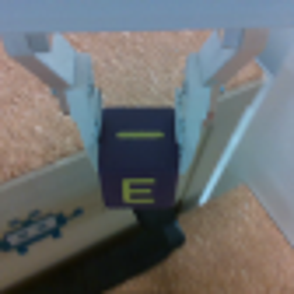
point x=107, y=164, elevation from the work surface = 2.6 inches
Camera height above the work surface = 8.6 inches
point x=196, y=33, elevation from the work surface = 0.0 inches
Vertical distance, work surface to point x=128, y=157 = 2.7 inches
